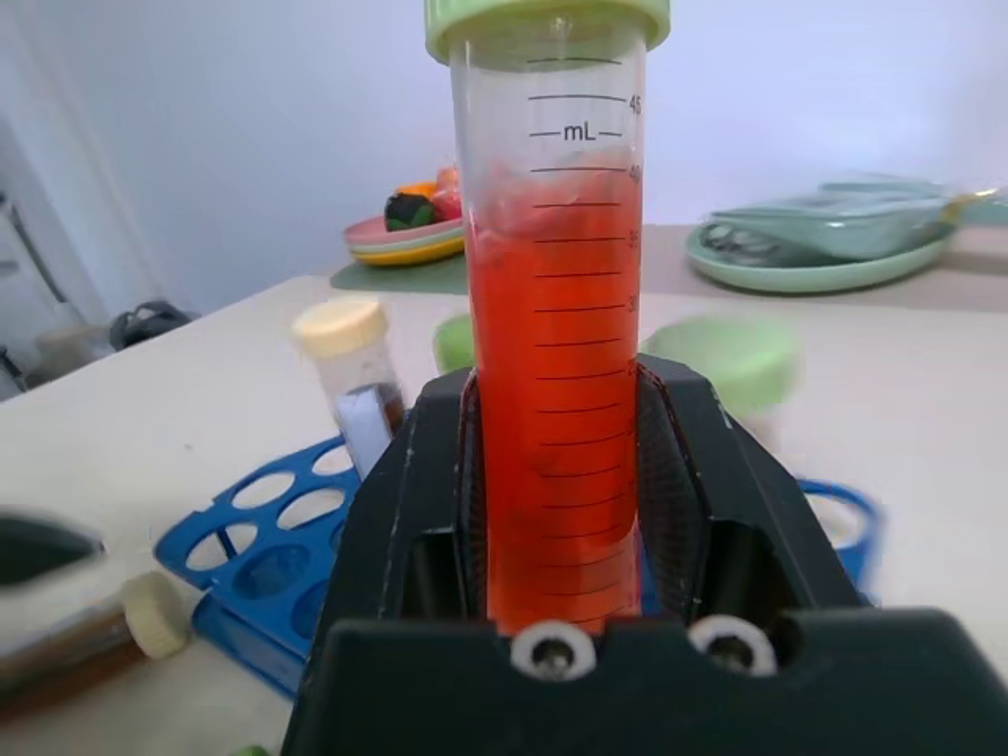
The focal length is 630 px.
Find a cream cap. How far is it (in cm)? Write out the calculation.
Pixel: (337, 326)
Endpoints: (300, 341), (384, 309)
Span in pixels = sqrt((384 - 300)**2 + (341 - 309)**2) = 90 px
Physical span ~ 3.2 cm
Depth = focal length * physical span / span in pixels = 630 * 3.2 / 90 = 22.4 cm
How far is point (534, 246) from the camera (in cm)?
8.3
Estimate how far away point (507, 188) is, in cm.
8.3
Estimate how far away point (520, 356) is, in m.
0.09
